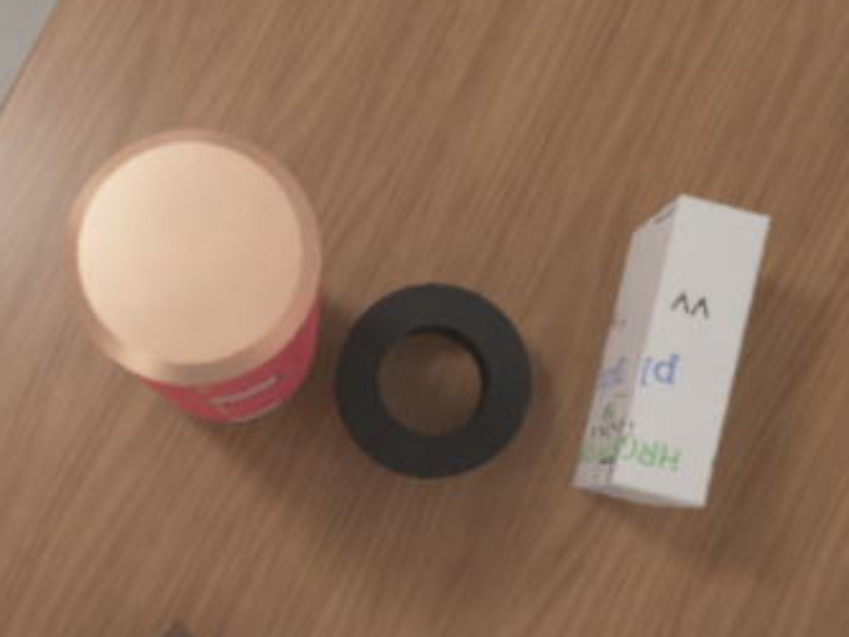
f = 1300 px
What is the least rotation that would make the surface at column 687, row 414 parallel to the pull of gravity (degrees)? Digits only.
90
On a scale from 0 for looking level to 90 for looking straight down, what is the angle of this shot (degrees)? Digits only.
80
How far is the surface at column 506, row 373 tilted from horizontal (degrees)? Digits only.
0
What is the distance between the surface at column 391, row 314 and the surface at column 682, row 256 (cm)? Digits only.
8
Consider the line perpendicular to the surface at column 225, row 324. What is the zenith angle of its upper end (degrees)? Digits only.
0
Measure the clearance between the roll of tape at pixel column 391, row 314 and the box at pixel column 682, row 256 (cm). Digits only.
2
